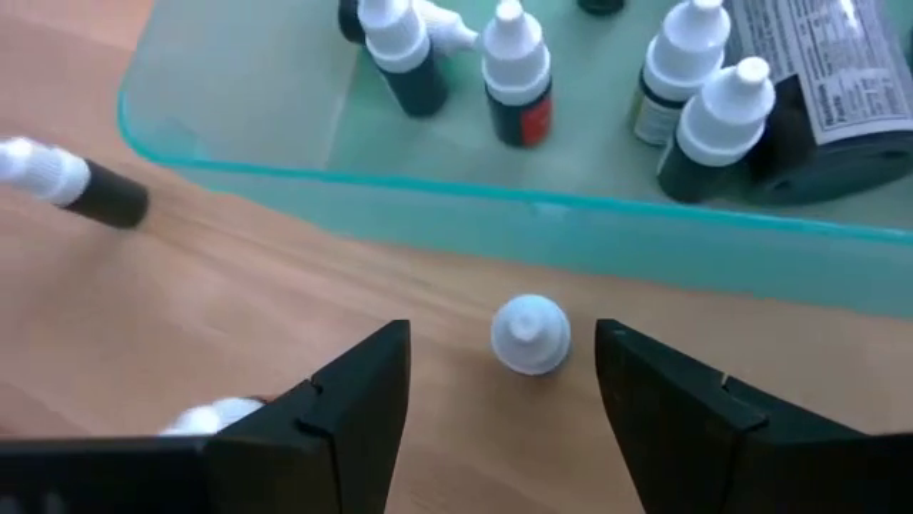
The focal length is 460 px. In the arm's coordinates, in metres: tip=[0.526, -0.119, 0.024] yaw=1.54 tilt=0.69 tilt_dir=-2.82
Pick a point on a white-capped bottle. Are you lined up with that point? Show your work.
White-capped bottle: pixel (515, 50)
Spot straight below the gripper: (522, 347)
Offset right in the image ≈ 0.008 m
Offset up in the image ≈ 0.065 m
Image right, in the arm's axes = (cos(yaw), sin(yaw)) = (cos(1.54), sin(1.54)) = (0.031, 1.000)
Image up, in the arm's axes = (-sin(yaw), cos(yaw)) = (-1.000, 0.031)
Move = offset right × image right + offset up × image up = 0.008 × (0.031, 1.000) + 0.065 × (-1.000, 0.031) = (-0.065, 0.010) m
Target = tip + move = (0.526, -0.119) + (-0.065, 0.010) = (0.461, -0.109) m
Length of the move = √((-0.065)² + 0.010²) = 0.066 m
Lined up (within 0.02 m)? 0.066 ≥ 0.02, so no
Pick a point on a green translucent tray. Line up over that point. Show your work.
Green translucent tray: pixel (258, 107)
Spot straight below the gripper: (522, 347)
Offset right in the image ≈ -0.069 m
Offset up in the image ≈ 0.067 m
Image right, in the arm's axes = (cos(yaw), sin(yaw)) = (cos(1.54), sin(1.54)) = (0.031, 1.000)
Image up, in the arm's axes = (-sin(yaw), cos(yaw)) = (-1.000, 0.031)
Move = offset right × image right + offset up × image up = -0.069 × (0.031, 1.000) + 0.067 × (-1.000, 0.031) = (-0.069, -0.067) m
Target = tip + move = (0.526, -0.119) + (-0.069, -0.067) = (0.457, -0.186) m
Length of the move = √((-0.069)² + (-0.067)²) = 0.096 m
Lined up already (within 0.02 m)? 0.096 ≥ 0.02, so no
